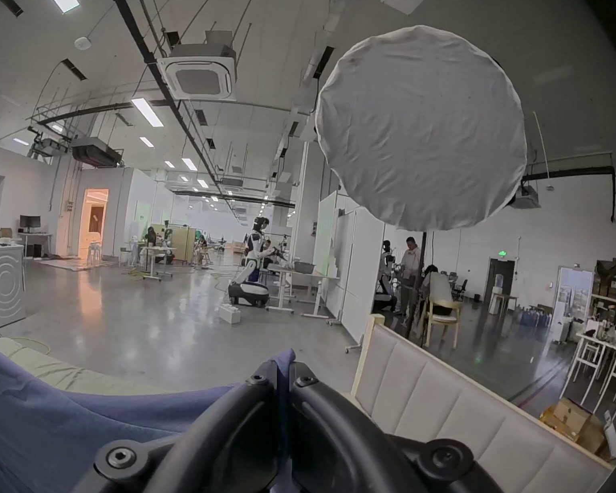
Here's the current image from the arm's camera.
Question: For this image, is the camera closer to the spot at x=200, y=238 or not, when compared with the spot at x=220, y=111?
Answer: nope

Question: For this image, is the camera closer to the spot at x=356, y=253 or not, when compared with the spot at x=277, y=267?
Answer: yep

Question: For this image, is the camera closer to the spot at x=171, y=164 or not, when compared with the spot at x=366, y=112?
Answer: nope

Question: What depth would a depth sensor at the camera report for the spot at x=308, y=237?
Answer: Approximately 5.78m.

